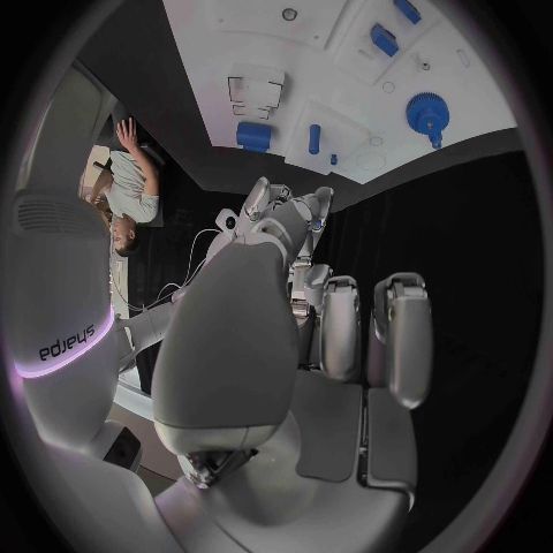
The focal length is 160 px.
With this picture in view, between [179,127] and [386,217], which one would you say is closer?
[179,127]

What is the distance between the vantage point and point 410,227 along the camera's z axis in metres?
0.492

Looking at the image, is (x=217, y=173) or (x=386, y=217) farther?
(x=386, y=217)

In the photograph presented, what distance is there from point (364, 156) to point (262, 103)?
0.194 m

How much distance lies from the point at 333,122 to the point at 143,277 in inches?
66.30

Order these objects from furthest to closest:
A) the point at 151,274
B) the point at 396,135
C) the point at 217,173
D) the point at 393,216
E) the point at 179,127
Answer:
the point at 151,274 → the point at 393,216 → the point at 217,173 → the point at 179,127 → the point at 396,135

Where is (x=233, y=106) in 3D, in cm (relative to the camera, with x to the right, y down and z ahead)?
(-6.2, -19.2, 16.3)

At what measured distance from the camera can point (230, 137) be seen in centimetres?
25.4

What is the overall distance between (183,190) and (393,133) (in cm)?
147.6

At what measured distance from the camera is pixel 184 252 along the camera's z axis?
1.226 metres

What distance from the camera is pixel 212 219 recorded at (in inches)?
48.54

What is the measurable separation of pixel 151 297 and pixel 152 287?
8.6cm

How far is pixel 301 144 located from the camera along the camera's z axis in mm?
243

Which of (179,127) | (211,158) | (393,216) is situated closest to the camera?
(179,127)

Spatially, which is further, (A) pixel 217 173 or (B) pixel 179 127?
(A) pixel 217 173

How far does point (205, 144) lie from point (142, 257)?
1.400 m

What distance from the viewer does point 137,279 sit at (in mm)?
1148

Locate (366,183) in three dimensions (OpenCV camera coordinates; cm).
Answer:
(21.7, -18.5, 31.9)

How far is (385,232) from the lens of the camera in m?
0.636

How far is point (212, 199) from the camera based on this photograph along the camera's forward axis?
3.987 ft

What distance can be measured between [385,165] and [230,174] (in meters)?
0.417

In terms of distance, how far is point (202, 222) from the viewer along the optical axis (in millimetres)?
1225

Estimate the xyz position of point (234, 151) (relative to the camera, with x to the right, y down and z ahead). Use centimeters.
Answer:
(-10.1, -23.6, 31.1)
